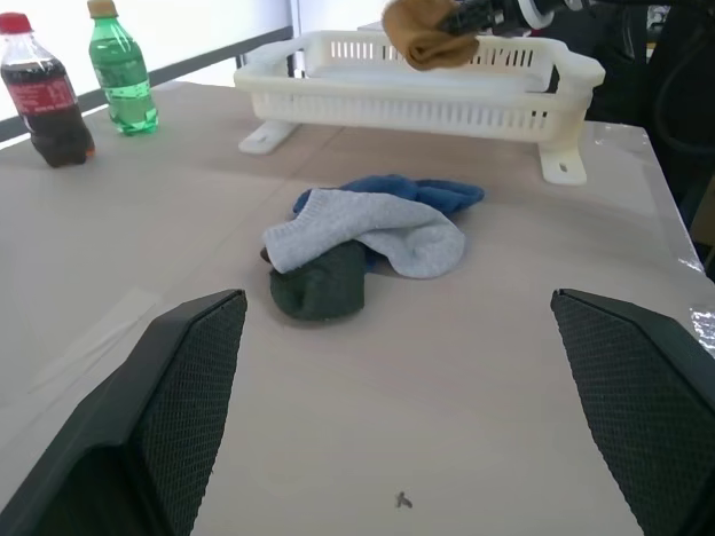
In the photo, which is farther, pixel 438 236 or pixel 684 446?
pixel 438 236

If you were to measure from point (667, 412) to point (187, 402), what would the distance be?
7.3 cm

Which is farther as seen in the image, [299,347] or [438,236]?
[438,236]

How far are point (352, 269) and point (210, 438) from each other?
0.244 m

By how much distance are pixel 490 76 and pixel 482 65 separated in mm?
18

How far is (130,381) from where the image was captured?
0.210 feet

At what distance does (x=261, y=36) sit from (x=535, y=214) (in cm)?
119.3

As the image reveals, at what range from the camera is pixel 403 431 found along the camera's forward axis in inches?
9.54

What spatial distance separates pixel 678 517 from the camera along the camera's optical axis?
63 millimetres

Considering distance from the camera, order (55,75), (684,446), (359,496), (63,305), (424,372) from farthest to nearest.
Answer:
(55,75), (63,305), (424,372), (359,496), (684,446)

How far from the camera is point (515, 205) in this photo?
1.440 ft

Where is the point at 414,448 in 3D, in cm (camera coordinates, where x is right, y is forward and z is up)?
(3.0, 23.4, -9.5)

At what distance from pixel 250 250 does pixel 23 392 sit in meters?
0.186

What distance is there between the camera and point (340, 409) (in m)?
0.255

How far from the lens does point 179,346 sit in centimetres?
7.0

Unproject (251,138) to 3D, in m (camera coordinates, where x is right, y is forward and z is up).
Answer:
(-0.136, 0.577, 0.167)

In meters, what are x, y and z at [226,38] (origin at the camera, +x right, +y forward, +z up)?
(-0.346, 1.178, 0.608)

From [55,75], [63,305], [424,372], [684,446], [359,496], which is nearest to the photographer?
[684,446]

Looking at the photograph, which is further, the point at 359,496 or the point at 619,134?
the point at 619,134

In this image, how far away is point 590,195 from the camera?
0.452 metres

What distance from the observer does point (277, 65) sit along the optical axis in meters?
0.554

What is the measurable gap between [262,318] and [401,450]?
0.138 m

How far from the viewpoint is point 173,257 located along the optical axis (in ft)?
1.257
